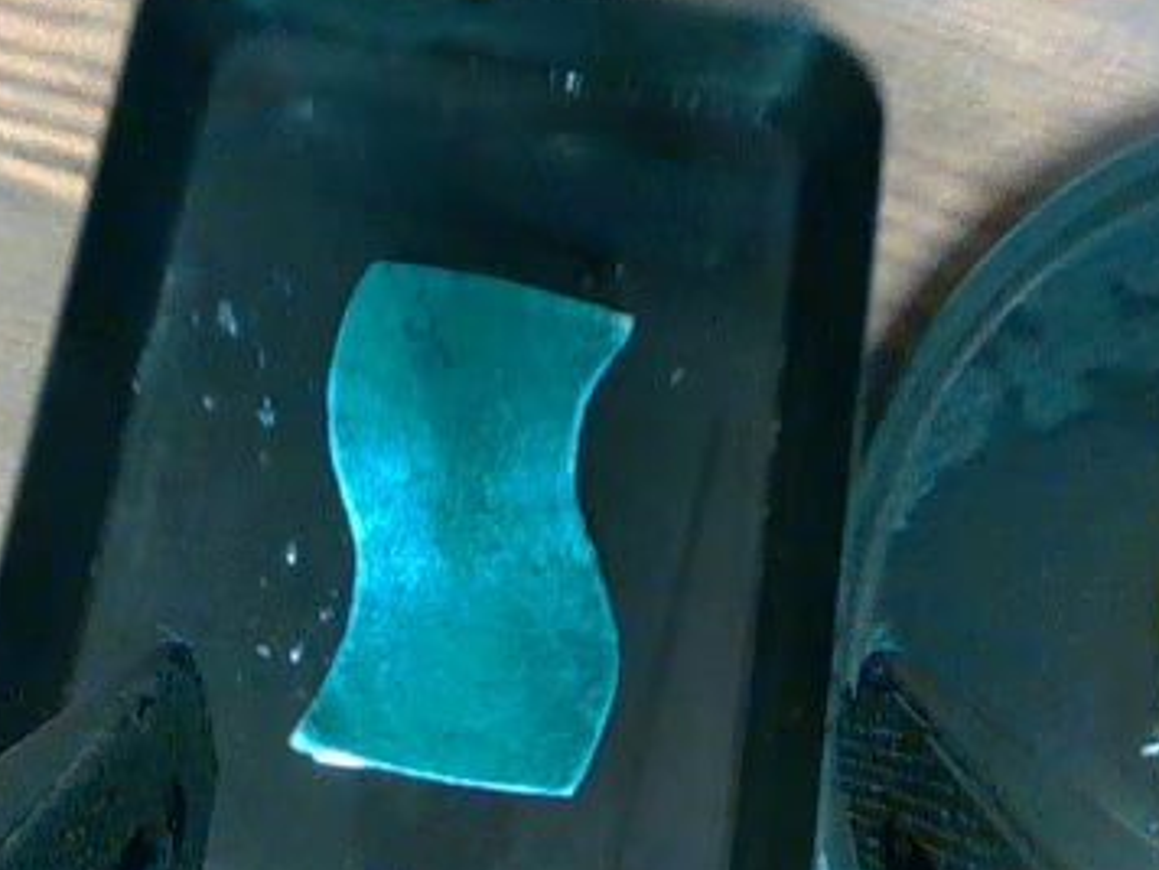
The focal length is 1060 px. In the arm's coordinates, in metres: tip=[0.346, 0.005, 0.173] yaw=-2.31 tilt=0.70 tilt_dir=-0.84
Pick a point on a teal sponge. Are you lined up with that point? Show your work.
Teal sponge: at (467, 526)
Where the gripper would land, going straight down: (466, 632)
Offset right in the image: about 0.000 m
Offset up in the image: about 0.024 m
Image right, in the arm's axes = (cos(yaw), sin(yaw)) = (cos(-2.31), sin(-2.31)) = (-0.674, -0.739)
Image up, in the arm's axes = (-sin(yaw), cos(yaw)) = (0.739, -0.674)
Move = offset right * image right + offset up * image up = 0.000 * (-0.674, -0.739) + 0.024 * (0.739, -0.674) = (0.018, -0.016) m
Goal = tip + move = (0.346, 0.005) + (0.018, -0.016) = (0.364, -0.011) m
Distance to move = sqrt(0.018^2 + (-0.016)^2) = 0.024 m
Lined up (within 0.02 m)? 0.024 >= 0.02, so no
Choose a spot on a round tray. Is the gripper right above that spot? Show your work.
Round tray: at (1043, 395)
Where the gripper would land, going straight down: (466, 632)
Offset right in the image: about 0.157 m
Offset up in the image: about 0.062 m
Image right, in the arm's axes = (cos(yaw), sin(yaw)) = (cos(-2.31), sin(-2.31)) = (-0.674, -0.739)
Image up, in the arm's axes = (-sin(yaw), cos(yaw)) = (0.739, -0.674)
Move = offset right * image right + offset up * image up = 0.157 * (-0.674, -0.739) + 0.062 * (0.739, -0.674) = (-0.060, -0.158) m
Goal = tip + move = (0.346, 0.005) + (-0.060, -0.158) = (0.286, -0.153) m
Distance to move = sqrt((-0.060)^2 + (-0.158)^2) = 0.169 m
Lined up (within 0.02 m)? 0.169 >= 0.02, so no
